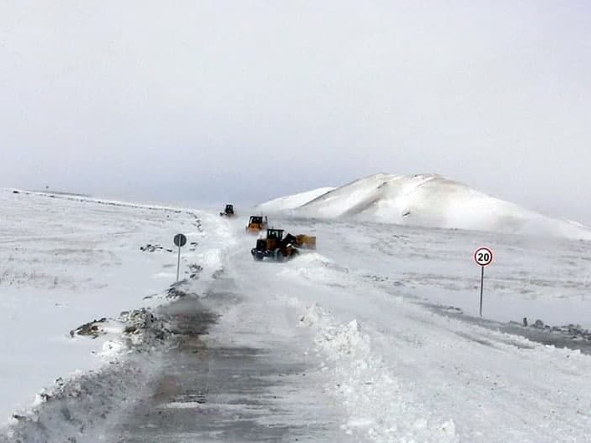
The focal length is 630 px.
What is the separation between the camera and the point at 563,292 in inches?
1310

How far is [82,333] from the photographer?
1280 cm

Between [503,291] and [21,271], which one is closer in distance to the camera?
[21,271]

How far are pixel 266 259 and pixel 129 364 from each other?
2984 cm

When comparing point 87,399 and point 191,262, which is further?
point 191,262

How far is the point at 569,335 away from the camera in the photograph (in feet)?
63.6

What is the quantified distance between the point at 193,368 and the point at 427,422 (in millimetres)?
5077

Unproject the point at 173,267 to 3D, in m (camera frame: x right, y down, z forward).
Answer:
(-6.08, 2.32, 31.86)

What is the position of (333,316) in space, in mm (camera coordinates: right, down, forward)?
(1017, 2562, 17085)

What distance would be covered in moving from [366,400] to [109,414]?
3357 mm

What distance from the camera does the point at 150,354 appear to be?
466 inches

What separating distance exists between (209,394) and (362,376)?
2493 mm

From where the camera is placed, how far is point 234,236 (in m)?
56.9

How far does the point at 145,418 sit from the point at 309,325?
8.65 metres

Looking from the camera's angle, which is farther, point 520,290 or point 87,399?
point 520,290

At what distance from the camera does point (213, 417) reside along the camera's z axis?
8.11 meters

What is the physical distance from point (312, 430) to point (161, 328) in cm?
767

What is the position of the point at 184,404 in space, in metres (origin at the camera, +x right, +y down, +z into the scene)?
(-1.52, 2.51, 8.72)

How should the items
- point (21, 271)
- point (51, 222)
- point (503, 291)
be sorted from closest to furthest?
point (21, 271) → point (503, 291) → point (51, 222)

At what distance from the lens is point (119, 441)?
23.1ft

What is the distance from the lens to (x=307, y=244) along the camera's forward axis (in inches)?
1943

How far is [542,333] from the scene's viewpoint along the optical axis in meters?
19.5

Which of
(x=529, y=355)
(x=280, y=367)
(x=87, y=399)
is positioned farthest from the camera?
(x=529, y=355)
